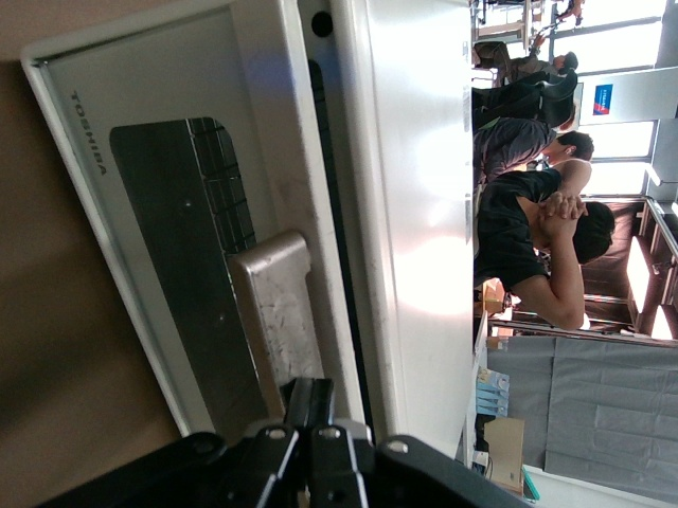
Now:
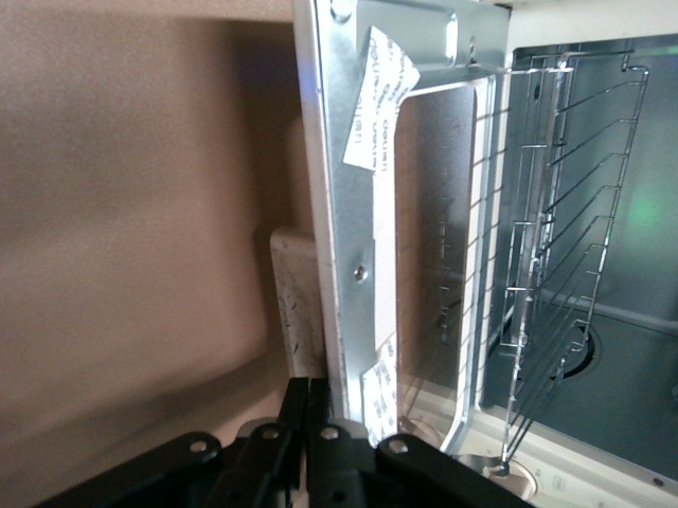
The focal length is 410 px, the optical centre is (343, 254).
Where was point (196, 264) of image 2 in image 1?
out of view
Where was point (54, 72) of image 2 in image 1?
out of view
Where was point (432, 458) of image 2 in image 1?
on the gripper
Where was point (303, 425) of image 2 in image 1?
on the gripper
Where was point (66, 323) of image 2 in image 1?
out of view
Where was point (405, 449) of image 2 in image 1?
on the gripper
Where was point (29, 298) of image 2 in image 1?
out of view
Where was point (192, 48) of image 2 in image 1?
out of view
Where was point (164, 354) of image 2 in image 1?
out of view
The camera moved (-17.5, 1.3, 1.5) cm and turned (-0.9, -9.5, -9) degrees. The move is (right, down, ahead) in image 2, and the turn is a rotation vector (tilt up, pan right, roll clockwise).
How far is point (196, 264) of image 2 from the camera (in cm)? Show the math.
Same point in image 1: out of view, so can't triangulate
Estimated depth ≈ 13.6 cm
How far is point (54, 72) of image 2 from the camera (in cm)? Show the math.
Same point in image 1: out of view, so can't triangulate
Estimated depth ≈ 9.4 cm
